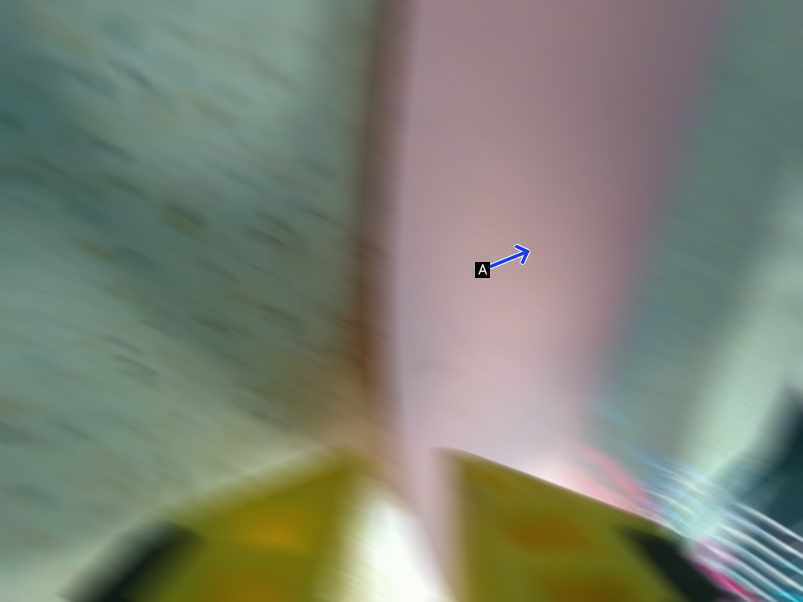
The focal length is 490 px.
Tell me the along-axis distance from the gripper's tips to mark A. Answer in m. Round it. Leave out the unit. 0.05
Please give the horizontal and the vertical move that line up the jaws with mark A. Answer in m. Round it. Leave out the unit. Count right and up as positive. +0.03, +0.03
